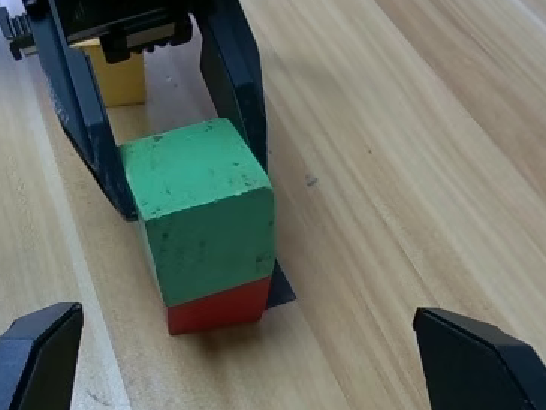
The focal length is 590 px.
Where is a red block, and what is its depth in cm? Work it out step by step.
Pixel: (220, 307)
Edges: (168, 327), (266, 297)
Size in pixels = √((266 - 168)² + (327 - 297)²) = 102 px
Physical size ≈ 4.1 cm
Depth = focal length · physical size / size in pixels = 590 · 4.1 / 102 = 23.7 cm
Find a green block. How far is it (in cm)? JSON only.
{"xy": [207, 207], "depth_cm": 17.1}
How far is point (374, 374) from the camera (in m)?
0.23
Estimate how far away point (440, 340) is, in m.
0.12
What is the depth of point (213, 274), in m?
0.19
